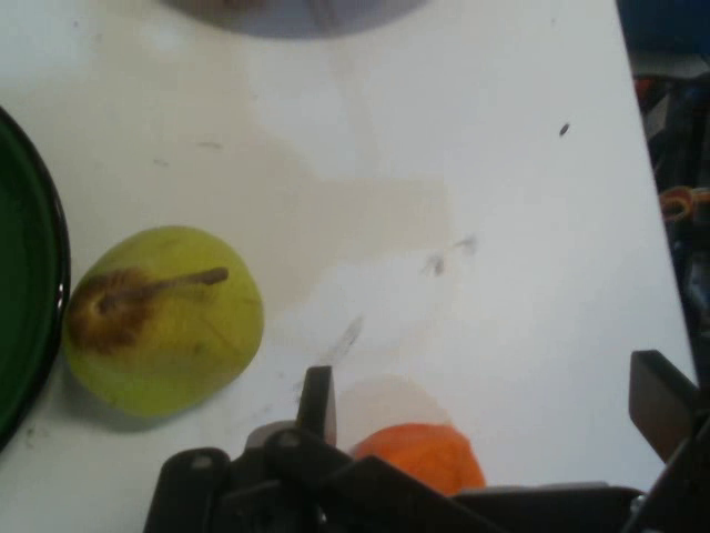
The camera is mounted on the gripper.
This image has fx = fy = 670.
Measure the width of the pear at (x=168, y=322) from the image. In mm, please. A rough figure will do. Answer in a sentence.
A grasp on the pear at (x=168, y=322) requires a jaw opening of about 77 mm.

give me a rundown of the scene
A yellow-green fruit with a brown patch around its stem sits next to the rim of a green dish on the left. An orange object is partly hidden behind the dark gripper at the bottom. Past the right edge of the work area there's some dark clutter.

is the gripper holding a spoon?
No, no spoon there.

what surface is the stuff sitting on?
A white tabletop with some stains and scuff marks.

